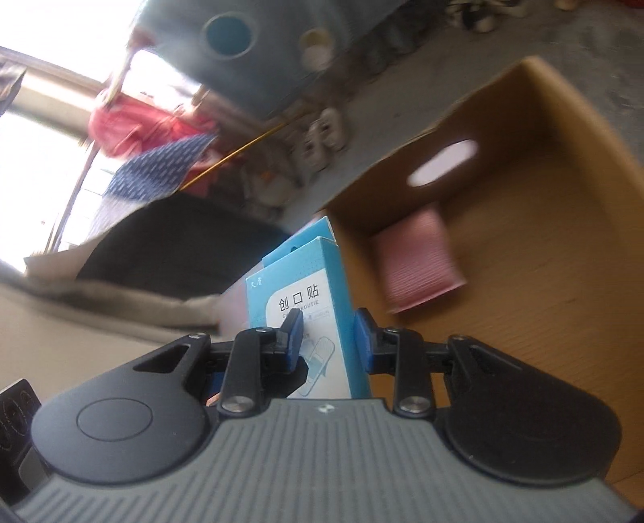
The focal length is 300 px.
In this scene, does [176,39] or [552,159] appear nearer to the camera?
[552,159]

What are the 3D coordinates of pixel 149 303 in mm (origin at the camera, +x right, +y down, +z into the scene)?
(-435, 124, 632)

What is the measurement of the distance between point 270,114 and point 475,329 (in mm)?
1276

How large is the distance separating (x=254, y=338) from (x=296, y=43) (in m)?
1.226

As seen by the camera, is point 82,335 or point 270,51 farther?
point 270,51

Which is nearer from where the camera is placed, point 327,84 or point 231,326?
point 231,326

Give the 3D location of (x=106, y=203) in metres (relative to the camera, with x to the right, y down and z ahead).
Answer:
(-0.608, -0.133, 0.651)

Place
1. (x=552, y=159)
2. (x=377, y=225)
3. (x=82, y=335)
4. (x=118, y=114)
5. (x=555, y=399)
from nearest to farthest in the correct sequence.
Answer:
(x=555, y=399) < (x=552, y=159) < (x=377, y=225) < (x=82, y=335) < (x=118, y=114)

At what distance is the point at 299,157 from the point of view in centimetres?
143.3

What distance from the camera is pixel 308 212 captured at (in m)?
1.288

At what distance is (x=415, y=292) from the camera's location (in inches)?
12.98

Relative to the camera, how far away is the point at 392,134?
102.7cm

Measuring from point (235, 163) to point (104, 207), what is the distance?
3.214 ft

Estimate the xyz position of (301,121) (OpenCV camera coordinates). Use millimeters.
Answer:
(-137, -646, 1389)

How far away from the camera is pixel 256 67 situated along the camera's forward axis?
1039 millimetres

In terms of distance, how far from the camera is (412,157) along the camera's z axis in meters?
0.283

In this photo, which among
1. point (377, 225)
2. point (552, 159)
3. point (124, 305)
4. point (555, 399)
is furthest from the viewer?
point (124, 305)

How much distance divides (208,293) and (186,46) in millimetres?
963

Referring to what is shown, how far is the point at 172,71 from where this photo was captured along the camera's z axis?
102.5 centimetres

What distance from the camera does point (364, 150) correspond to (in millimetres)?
1125

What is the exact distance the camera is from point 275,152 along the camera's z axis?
1474mm

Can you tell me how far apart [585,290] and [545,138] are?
172 mm

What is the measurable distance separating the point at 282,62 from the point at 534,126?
1.093m
